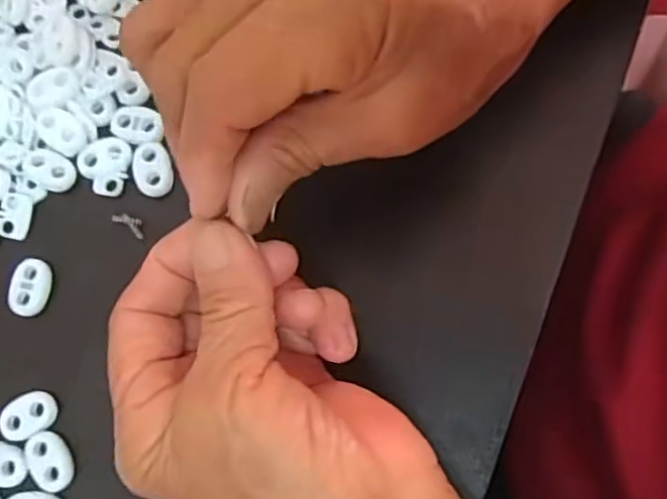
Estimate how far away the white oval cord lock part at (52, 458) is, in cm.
25.1
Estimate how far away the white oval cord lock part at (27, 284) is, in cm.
26.8
